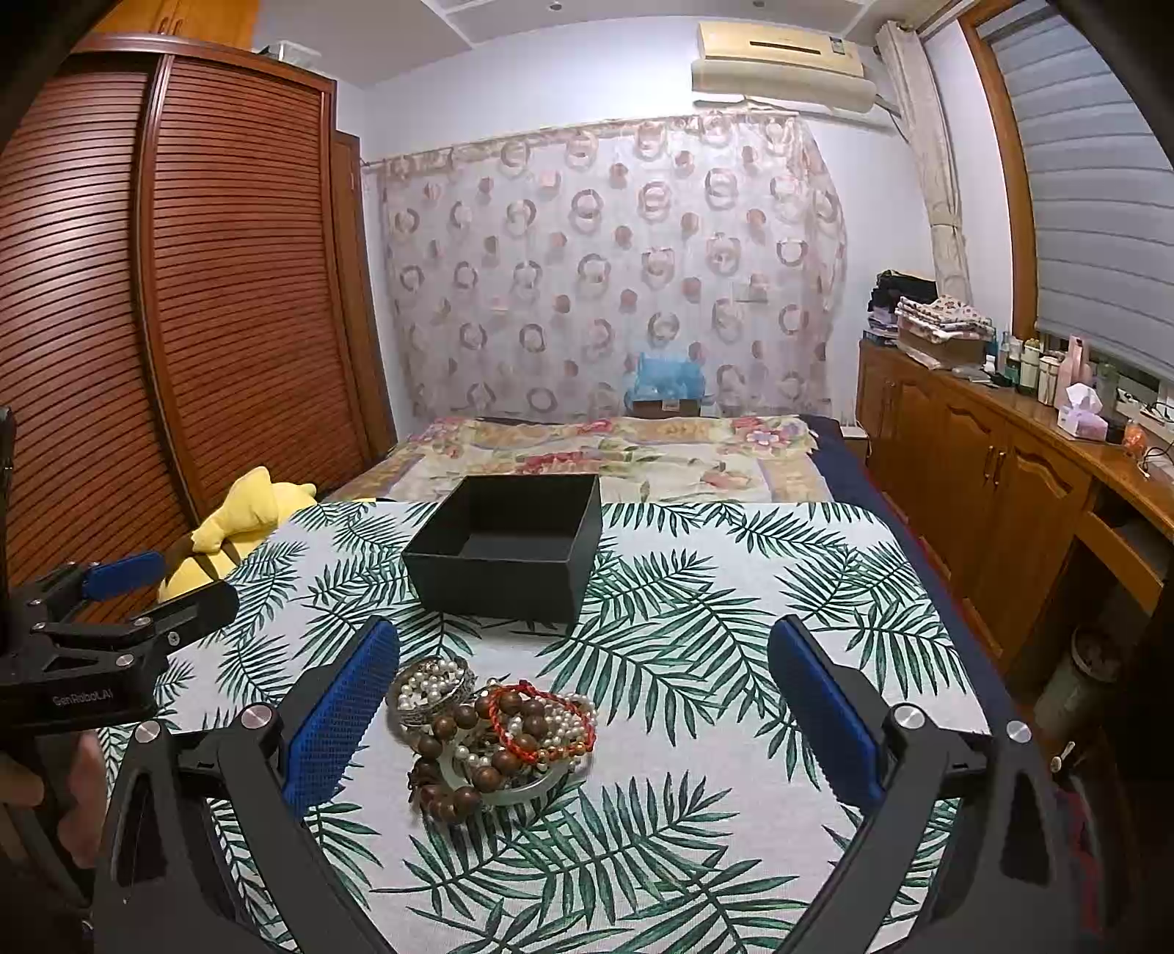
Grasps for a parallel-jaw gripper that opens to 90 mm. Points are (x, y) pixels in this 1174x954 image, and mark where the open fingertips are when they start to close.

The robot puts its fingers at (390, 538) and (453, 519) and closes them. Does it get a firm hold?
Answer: No

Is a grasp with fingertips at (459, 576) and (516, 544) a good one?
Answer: No

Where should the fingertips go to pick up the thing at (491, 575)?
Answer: [[558, 539], [625, 534]]

